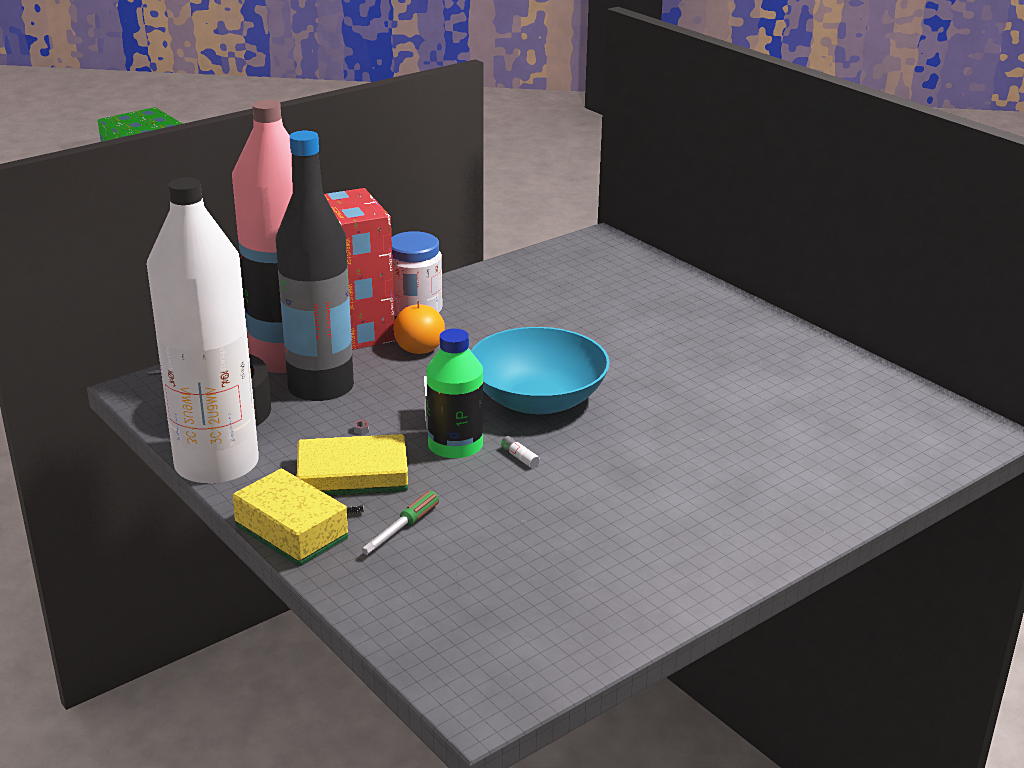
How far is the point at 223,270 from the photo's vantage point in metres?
1.316

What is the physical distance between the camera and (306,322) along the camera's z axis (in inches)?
59.53

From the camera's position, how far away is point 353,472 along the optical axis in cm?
139.2

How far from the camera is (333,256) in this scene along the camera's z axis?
4.870ft

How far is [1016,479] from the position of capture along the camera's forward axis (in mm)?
1560

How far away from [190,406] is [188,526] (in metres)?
0.836

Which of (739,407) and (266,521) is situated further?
(739,407)

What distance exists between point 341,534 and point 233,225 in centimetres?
79.7

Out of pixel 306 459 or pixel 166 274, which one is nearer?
pixel 166 274

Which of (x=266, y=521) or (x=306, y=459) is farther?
(x=306, y=459)

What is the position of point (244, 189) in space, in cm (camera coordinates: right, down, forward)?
(-29.3, -21.3, 150.9)

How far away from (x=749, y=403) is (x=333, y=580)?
0.545 metres

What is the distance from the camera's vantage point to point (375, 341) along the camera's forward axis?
1674 mm

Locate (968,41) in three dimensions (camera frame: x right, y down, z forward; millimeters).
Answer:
(1515, -1137, 4579)

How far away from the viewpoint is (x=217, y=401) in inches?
54.05

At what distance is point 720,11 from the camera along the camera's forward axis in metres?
4.622

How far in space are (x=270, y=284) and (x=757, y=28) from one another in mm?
3442
